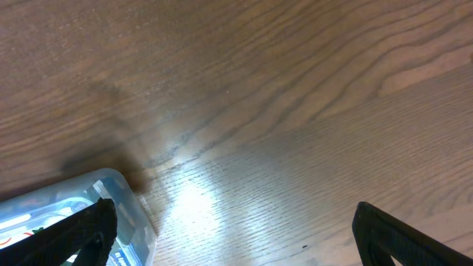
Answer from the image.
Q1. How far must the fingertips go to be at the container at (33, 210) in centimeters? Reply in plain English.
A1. The straight-line distance between the gripper tips and the container is 21.2 centimeters.

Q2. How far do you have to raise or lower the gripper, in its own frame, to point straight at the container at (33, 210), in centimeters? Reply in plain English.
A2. For the arm to point straight at the container at (33, 210), its up/down shift in the gripper's own frame is 7.8 centimeters down.

